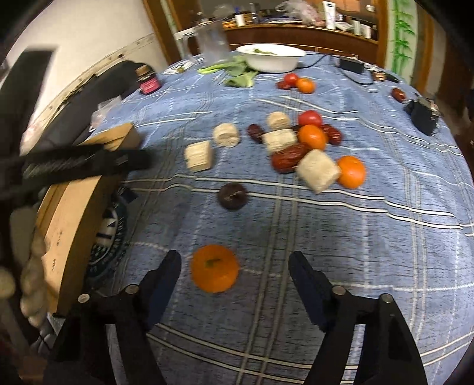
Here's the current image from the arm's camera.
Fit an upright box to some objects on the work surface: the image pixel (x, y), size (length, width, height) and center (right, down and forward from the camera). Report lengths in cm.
- beige cube: [318, 171]; [3.1, 2.9, 3.1]; [7.3, -1.5, 15.4] cm
- dark brown round chocolate: [232, 196]; [2.5, 2.1, 1.7]; [-0.4, 0.5, 16.6] cm
- beige cube: [198, 156]; [2.8, 2.4, 2.6]; [-4.0, -3.8, 19.7] cm

